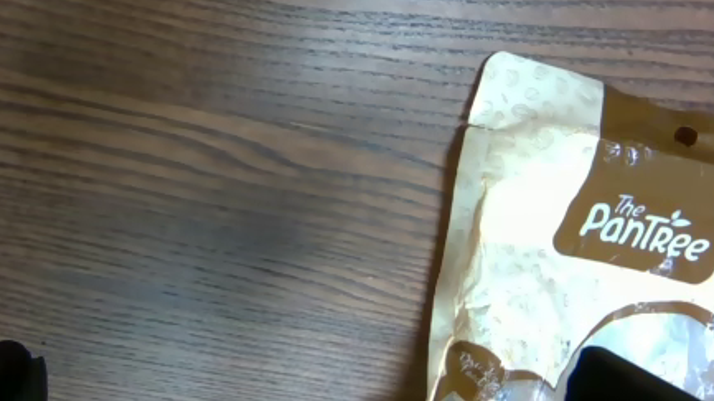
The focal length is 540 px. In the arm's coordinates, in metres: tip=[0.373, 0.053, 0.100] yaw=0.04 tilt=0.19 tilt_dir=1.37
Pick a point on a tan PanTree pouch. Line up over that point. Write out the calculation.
Tan PanTree pouch: at (597, 297)
Going straight down, the gripper lands at: (275, 198)
Error right in the picture: about 0.122 m
Error up in the picture: about -0.036 m
Picture right, in the arm's axes = (cos(yaw), sin(yaw)) = (cos(0.04), sin(0.04)) = (0.999, 0.040)
Picture up, in the arm's axes = (-sin(yaw), cos(yaw)) = (-0.040, 0.999)
Move = error right * picture right + error up * picture up = 0.122 * (0.999, 0.040) + (-0.036) * (-0.040, 0.999) = (0.123, -0.031) m
Goal = tip + move = (0.373, 0.053) + (0.123, -0.031) = (0.496, 0.022) m
Distance to move = sqrt(0.123^2 + (-0.031)^2) = 0.127 m
Lined up before the move (within 0.02 m)? 0.127 >= 0.02, so no
